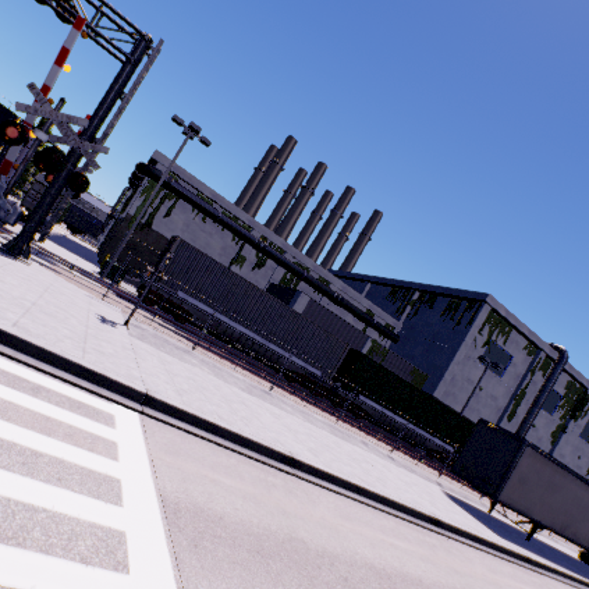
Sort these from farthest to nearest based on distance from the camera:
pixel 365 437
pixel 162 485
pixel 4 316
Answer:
pixel 365 437
pixel 4 316
pixel 162 485

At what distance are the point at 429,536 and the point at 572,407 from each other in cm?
4894

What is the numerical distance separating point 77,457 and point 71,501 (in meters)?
0.98

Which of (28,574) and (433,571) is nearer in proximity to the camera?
(28,574)

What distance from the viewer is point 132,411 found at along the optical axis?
303 inches

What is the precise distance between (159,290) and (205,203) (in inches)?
718

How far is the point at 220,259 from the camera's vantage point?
139ft

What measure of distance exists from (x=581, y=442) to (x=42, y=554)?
62394 mm

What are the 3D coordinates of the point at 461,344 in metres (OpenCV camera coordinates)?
(15.65, 4.85, 41.70)

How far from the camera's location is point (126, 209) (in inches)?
1864

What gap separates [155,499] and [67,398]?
2471 millimetres

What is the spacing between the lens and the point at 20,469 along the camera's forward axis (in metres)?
4.23

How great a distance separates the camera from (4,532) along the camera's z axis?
334cm

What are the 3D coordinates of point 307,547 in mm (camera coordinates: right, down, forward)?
(179, 3673, 6156)

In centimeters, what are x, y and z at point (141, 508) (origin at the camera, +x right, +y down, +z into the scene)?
(-171, 240, 476)

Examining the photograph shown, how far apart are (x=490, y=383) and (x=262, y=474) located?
4202cm

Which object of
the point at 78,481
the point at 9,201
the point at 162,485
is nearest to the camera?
the point at 78,481

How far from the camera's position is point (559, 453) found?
50.5 metres

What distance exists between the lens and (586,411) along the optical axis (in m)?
51.3

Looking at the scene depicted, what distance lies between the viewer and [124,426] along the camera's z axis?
6.80 metres

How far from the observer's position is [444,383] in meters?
41.5

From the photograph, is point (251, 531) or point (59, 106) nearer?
point (251, 531)

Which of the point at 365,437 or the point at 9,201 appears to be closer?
the point at 9,201
